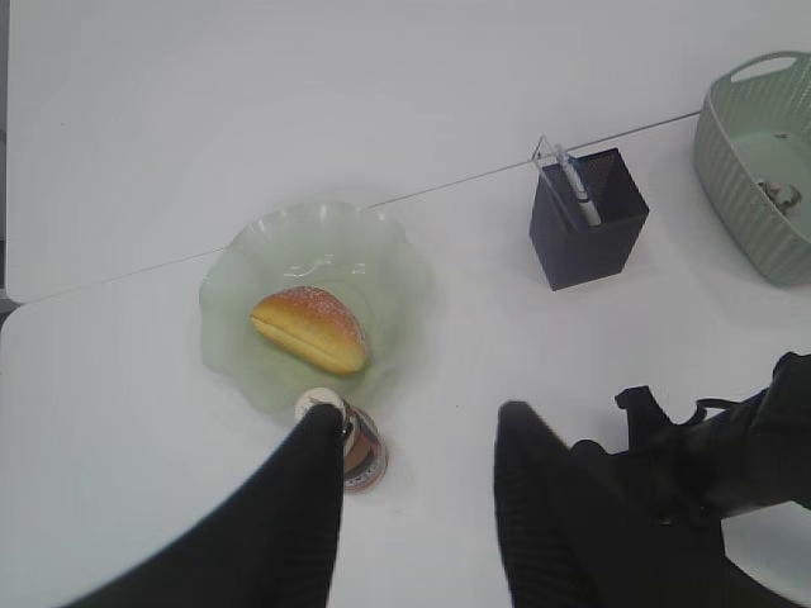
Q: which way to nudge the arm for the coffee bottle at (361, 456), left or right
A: left
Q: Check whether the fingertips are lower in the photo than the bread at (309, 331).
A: yes
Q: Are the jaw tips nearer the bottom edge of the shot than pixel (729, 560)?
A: no
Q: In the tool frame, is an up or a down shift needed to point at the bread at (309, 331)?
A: down
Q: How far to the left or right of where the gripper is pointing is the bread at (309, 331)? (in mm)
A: left by 90
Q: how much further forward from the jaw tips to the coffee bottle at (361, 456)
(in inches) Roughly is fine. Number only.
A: 11
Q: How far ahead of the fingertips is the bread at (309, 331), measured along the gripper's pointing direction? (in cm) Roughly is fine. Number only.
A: 39
